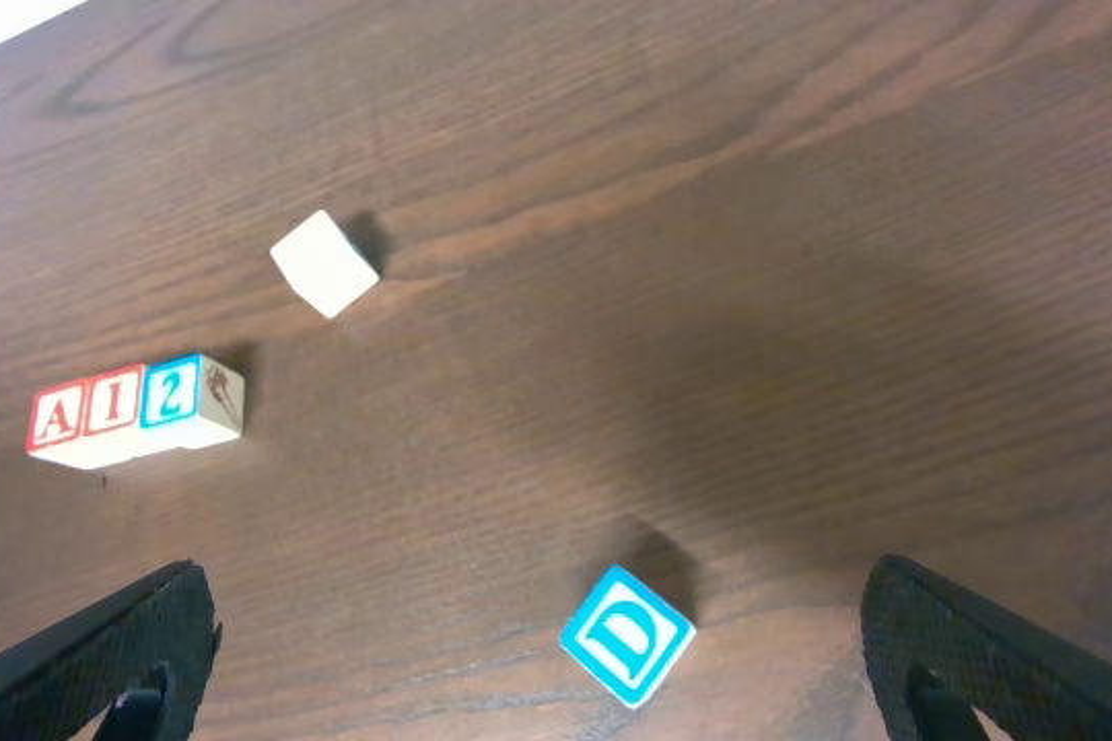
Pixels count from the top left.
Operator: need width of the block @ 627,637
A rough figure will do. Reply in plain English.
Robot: Edge to edge, the block @ 627,637 spans 3 cm.
